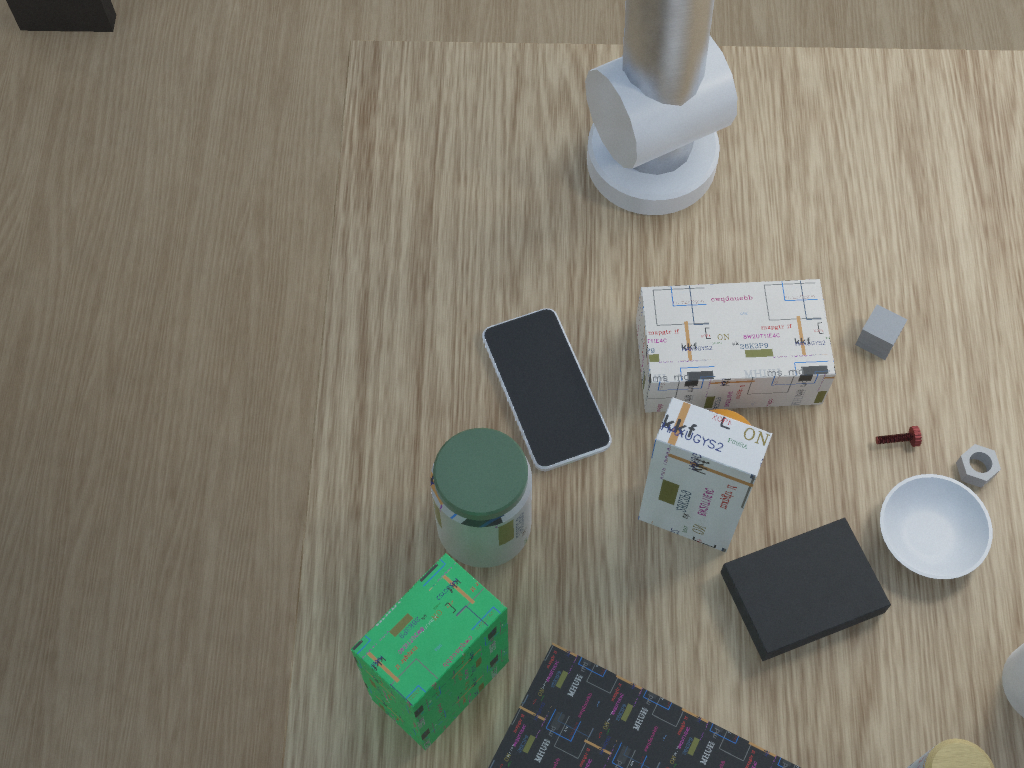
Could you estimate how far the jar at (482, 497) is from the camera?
I'd estimate 1.14 m.
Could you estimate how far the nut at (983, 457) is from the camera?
I'd estimate 1.29 m.
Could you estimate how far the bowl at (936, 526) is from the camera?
I'd estimate 1.26 m.
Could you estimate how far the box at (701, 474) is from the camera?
I'd estimate 1.13 m.
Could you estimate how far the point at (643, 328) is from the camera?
I'd estimate 1.30 m.
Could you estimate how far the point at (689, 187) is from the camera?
I'd estimate 1.39 m.
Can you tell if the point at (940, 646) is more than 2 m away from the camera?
No
